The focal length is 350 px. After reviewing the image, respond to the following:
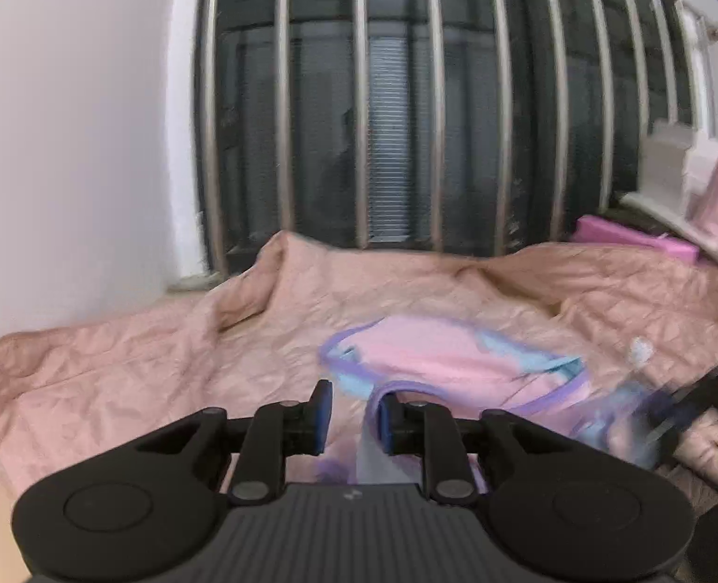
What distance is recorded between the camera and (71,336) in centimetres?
32.8

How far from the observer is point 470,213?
2.191ft

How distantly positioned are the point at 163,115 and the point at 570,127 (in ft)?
2.745

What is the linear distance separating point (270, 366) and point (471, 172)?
1.801ft

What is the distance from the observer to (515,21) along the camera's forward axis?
0.533 metres

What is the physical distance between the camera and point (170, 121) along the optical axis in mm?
592

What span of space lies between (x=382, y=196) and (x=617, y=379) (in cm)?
53.6

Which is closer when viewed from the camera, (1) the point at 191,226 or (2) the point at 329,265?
(2) the point at 329,265

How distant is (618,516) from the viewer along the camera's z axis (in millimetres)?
39

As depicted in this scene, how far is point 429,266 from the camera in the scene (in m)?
0.598

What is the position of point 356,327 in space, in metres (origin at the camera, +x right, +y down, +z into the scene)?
(-0.003, 0.045, 0.443)

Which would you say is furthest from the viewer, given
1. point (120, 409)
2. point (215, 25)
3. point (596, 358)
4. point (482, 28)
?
point (482, 28)

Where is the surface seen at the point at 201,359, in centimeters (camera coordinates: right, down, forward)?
(-16.2, 6.9, 33.1)

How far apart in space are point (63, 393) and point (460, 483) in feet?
1.338

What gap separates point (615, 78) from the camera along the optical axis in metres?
0.530

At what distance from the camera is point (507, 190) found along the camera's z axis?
1.962ft

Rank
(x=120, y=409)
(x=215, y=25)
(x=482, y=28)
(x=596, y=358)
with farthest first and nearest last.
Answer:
(x=482, y=28)
(x=215, y=25)
(x=596, y=358)
(x=120, y=409)

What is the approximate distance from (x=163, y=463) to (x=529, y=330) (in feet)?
1.474

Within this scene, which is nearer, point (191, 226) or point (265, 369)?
point (265, 369)

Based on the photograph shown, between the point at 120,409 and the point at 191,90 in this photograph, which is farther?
the point at 191,90

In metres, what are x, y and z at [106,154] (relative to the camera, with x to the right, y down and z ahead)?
(-0.390, -0.218, 0.410)

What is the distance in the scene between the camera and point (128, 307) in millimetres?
495

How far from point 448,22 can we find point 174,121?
596 millimetres
